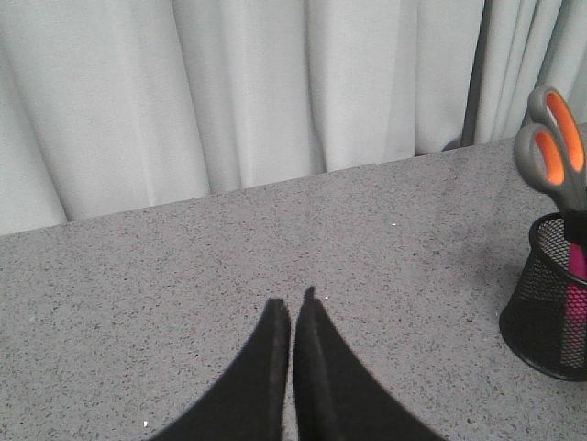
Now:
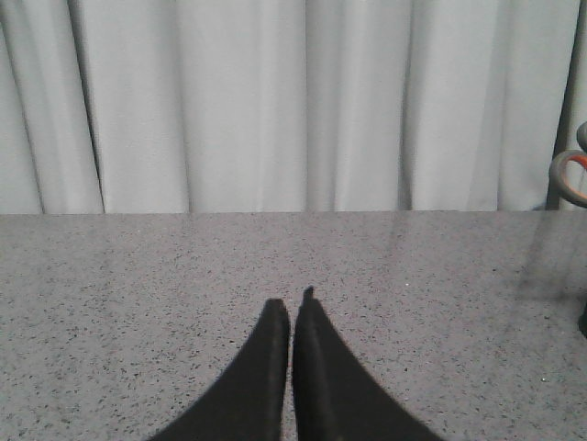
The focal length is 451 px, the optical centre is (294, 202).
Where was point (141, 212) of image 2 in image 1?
[3, 233]
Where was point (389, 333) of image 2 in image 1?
hidden
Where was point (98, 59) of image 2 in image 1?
out of view
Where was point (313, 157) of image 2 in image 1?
[207, 127]
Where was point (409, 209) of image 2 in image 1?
[324, 167]
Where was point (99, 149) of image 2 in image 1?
out of view
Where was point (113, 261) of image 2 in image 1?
out of view
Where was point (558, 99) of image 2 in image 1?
[475, 25]
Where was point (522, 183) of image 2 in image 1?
[438, 118]
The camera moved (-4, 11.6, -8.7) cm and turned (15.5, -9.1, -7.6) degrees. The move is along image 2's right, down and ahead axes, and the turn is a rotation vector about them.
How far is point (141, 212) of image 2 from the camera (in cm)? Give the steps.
Match in image 1: (3, 233)
Lens distortion: small
Corrected for the turn = (3, 233) rotated by (-15.5, 9.1, 7.6) degrees = (77, 319)
Parallax in y = 319 - 212 = 107 px
Pixels from centre = 319 - 202 = 117 px
Depth = (focal length * move down - pixels from centre * move ahead) / parallax = (451 * 11.6 - 117 * (-8.7)) / 107 = (5231.6 - (-1017.9)) / 107 = 6249.5 / 107 = 58.4 cm
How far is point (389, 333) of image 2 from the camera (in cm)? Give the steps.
Match in image 1: hidden, so can't triangulate
Depth by eye ~ 37.3 cm
